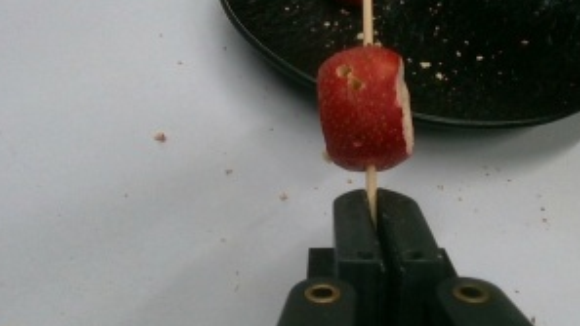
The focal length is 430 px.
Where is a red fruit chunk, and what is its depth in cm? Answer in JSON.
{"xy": [360, 84], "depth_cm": 8.2}
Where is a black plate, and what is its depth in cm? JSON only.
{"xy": [502, 32], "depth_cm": 22.7}
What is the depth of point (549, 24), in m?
0.230
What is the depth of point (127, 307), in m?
0.130
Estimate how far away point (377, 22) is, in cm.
21.9
